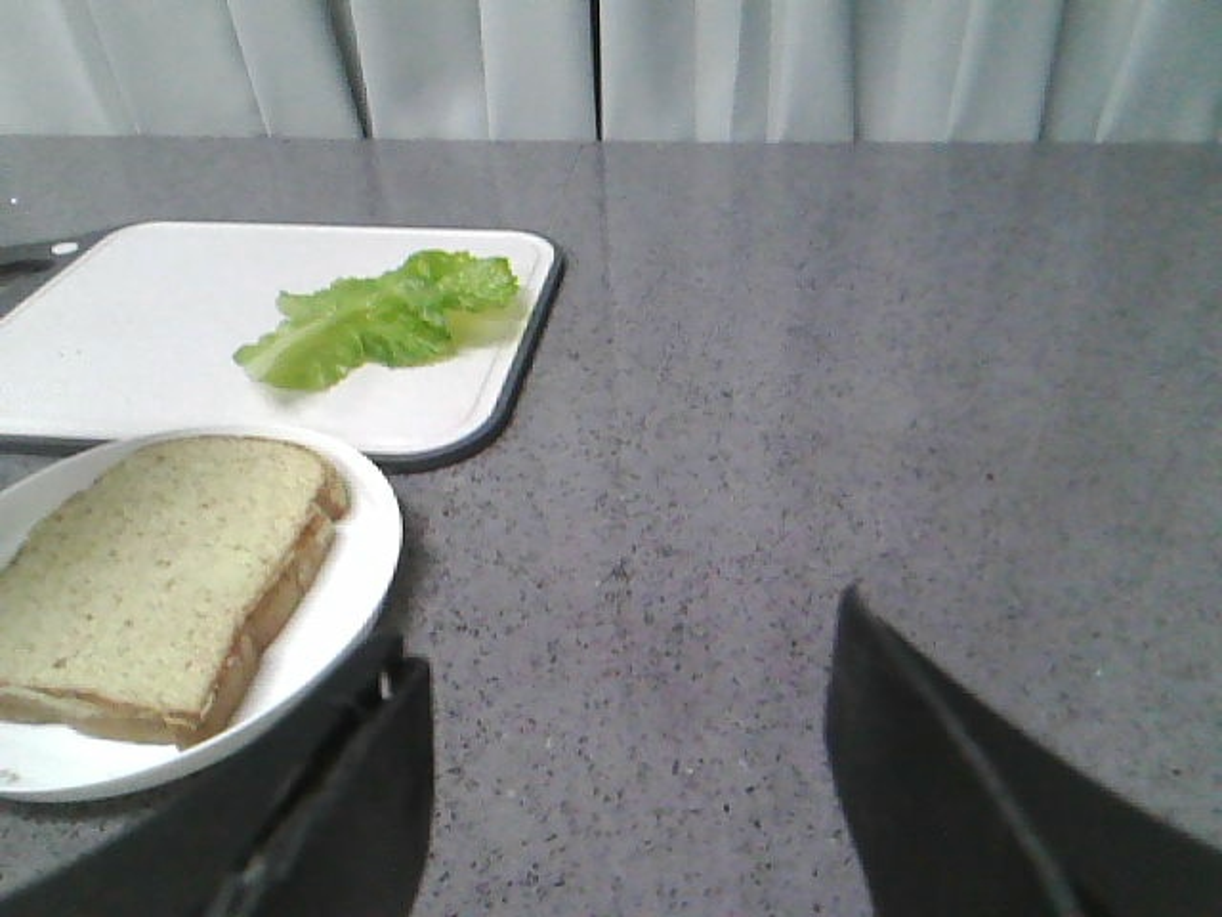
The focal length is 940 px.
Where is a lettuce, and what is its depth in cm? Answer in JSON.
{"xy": [409, 316], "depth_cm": 49.4}
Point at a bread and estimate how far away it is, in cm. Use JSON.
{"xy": [146, 597], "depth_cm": 33.4}
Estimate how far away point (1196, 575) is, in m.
0.36
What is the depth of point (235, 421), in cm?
45.3
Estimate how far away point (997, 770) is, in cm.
7.8
